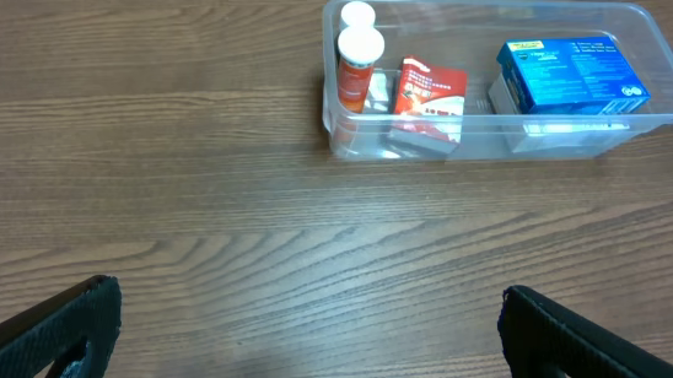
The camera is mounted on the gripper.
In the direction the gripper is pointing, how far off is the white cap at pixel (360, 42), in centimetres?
23.3

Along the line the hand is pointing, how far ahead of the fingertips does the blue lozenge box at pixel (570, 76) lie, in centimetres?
30.5

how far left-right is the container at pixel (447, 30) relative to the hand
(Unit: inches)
right: 5.6

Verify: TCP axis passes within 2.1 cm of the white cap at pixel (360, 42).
no

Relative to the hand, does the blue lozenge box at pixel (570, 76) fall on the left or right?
right

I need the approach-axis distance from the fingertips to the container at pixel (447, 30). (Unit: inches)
13.8

